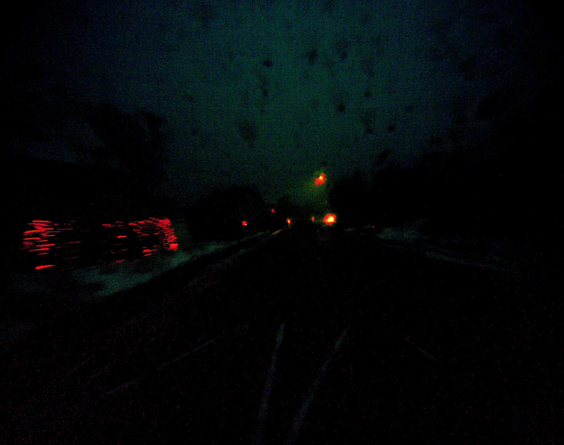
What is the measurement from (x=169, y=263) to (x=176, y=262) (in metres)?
0.31

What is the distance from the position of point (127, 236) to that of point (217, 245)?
8.36 metres

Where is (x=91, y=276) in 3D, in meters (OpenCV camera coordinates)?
(-5.57, 1.49, 5.75)

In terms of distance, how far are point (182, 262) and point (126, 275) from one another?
2.17 m

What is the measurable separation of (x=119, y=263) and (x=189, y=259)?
2544mm

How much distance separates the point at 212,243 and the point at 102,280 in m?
12.1

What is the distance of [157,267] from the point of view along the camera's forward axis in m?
7.31

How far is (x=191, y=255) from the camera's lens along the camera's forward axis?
31.1 feet

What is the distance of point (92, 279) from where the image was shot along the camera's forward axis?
18.2 feet

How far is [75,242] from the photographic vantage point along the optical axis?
6.40m

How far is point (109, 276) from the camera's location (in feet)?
18.7

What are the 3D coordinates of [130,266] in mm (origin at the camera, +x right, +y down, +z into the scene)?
(-5539, 1505, 7190)

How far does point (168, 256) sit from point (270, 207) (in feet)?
180

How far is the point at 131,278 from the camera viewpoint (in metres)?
5.95

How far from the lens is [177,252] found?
10186 mm

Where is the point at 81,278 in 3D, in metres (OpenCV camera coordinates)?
(-5.66, 1.50, 5.54)

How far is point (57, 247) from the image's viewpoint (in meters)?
5.89

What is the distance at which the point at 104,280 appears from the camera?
550 centimetres
